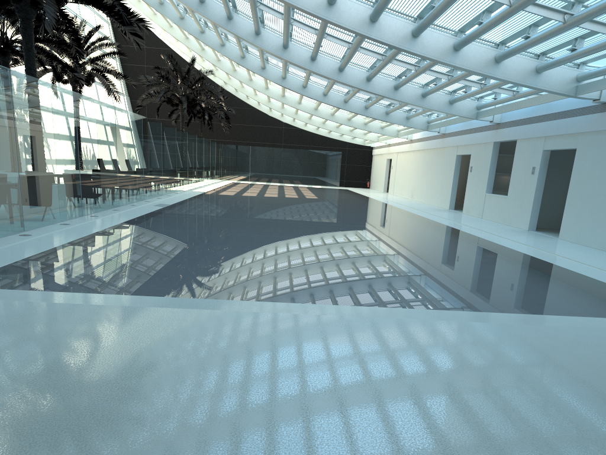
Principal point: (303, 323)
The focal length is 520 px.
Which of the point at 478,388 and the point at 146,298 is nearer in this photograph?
the point at 478,388

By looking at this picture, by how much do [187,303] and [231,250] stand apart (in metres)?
3.63

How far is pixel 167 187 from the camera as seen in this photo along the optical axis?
68.4 feet

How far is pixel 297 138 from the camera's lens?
40.7 metres

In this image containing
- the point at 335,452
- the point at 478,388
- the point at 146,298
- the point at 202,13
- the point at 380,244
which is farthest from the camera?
the point at 202,13

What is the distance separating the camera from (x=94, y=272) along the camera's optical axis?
6.58m

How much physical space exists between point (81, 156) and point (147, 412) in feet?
34.4

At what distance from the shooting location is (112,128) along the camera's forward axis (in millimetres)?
13673

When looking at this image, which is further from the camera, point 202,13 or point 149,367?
point 202,13

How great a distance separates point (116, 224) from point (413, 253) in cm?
636

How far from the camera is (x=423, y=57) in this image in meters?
11.3

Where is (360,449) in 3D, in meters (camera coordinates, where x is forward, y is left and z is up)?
(2.73, -0.30, -0.67)

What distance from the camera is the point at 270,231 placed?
1174 cm

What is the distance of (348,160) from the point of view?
41.4 metres

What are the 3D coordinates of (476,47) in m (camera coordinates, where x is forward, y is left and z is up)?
(11.19, -3.76, 5.98)

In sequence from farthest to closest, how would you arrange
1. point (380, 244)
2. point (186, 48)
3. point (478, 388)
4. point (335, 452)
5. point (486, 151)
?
point (186, 48), point (486, 151), point (380, 244), point (478, 388), point (335, 452)

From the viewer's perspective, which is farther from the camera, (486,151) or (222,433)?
(486,151)

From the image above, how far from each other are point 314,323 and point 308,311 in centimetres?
50

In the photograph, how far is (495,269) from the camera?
8.68 meters

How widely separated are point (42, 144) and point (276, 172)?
3169 cm

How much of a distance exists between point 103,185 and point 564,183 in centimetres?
1345

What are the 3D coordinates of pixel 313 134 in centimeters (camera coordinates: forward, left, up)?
(4070, -86, 1488)

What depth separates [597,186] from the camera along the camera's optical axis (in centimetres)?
1199
